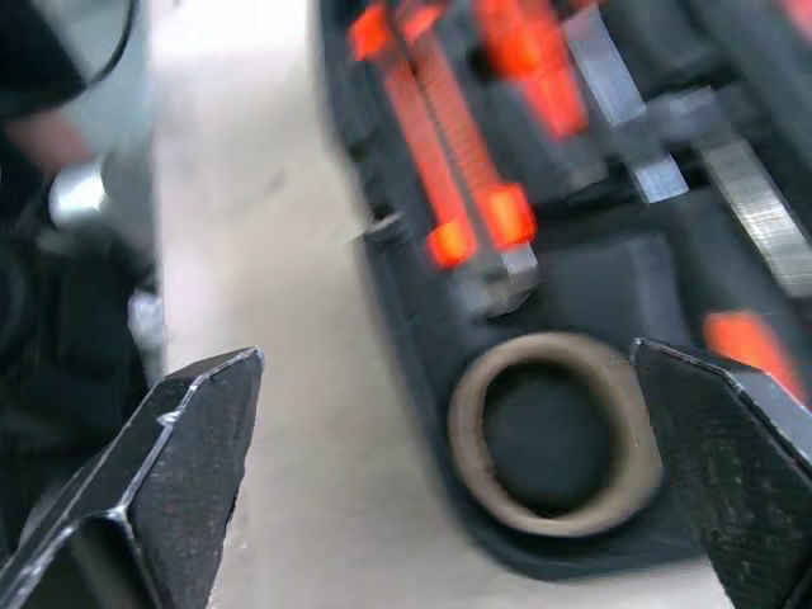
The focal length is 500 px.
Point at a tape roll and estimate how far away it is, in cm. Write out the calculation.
Location: (552, 438)
Edges: (523, 336), (578, 537)
Span in pixels = √((578 - 523)² + (537 - 336)²) = 208 px
True span ≈ 5.3 cm
Depth = focal length × true span / span in pixels = 500 × 5.3 / 208 = 12.7 cm
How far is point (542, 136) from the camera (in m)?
0.167
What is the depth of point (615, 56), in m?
0.176
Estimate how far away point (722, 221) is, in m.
0.151
